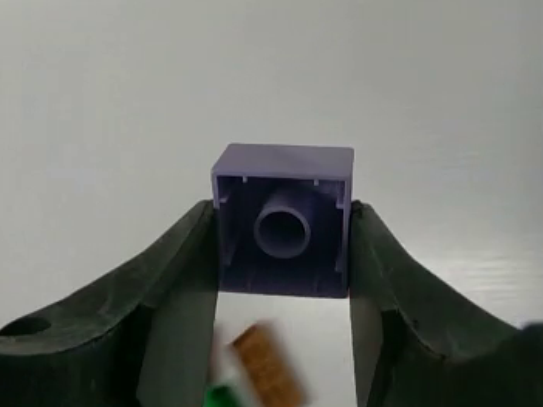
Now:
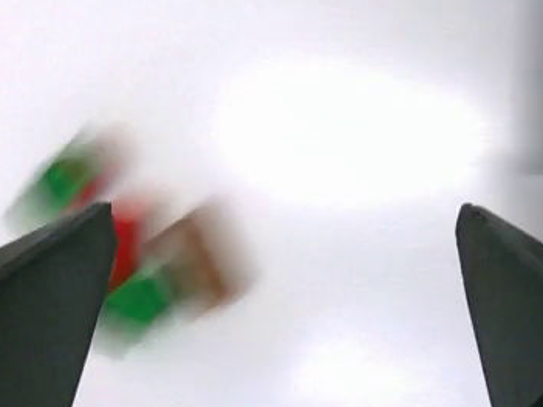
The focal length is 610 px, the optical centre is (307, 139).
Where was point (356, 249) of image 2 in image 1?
hidden
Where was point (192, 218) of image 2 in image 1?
[260, 326]
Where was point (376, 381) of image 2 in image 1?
out of view
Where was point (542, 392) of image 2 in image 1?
on the gripper
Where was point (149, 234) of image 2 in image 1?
[217, 345]
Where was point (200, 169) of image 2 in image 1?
hidden
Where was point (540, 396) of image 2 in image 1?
on the gripper
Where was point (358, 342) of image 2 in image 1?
out of view
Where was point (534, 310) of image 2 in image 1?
on the gripper
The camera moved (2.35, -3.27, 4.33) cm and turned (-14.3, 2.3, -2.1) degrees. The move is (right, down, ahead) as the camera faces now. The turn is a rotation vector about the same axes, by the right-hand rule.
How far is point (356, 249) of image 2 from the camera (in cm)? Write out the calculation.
Match in image 1: hidden, so can't triangulate
Estimated depth ~ 36.2 cm
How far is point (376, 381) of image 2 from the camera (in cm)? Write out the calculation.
Match in image 1: out of view, so can't triangulate
Estimated depth ~ 35.9 cm
